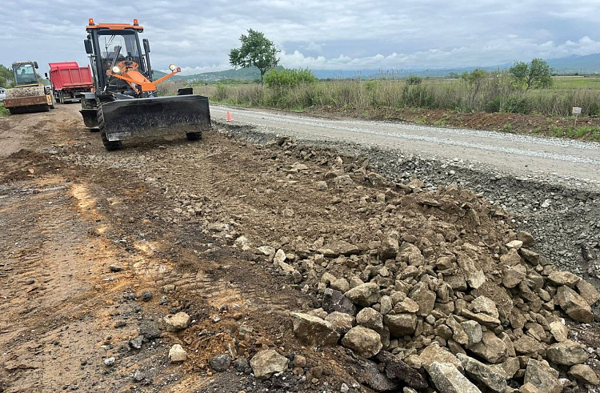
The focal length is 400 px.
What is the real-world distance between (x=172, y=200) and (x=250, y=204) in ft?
3.89

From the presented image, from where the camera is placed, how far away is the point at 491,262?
396cm

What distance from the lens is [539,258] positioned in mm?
4207

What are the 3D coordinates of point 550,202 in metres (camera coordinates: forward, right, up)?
(5.05, 3.19, -0.08)

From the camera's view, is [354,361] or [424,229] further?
[424,229]

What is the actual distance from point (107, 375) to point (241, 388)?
83 cm

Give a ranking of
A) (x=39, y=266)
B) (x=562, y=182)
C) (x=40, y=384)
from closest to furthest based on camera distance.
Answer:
(x=40, y=384) → (x=39, y=266) → (x=562, y=182)

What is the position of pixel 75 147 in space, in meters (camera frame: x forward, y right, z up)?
(9.98, -5.67, 1.23)

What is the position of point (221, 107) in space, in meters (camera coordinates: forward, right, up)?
(21.83, -4.35, 4.91)

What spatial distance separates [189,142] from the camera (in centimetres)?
1016

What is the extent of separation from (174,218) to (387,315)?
3.05 metres

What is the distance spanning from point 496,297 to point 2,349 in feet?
12.6

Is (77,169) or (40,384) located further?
(77,169)

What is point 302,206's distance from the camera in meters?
5.23

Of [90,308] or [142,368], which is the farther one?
[90,308]

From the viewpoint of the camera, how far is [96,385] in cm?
234

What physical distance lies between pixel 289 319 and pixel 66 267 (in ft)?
7.44

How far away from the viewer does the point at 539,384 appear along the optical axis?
2779 millimetres

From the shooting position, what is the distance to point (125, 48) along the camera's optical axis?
1099 cm

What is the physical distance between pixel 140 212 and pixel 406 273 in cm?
349

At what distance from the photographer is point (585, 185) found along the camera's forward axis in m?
5.22

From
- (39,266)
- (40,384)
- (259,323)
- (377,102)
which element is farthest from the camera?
(377,102)

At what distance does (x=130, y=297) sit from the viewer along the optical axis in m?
3.23
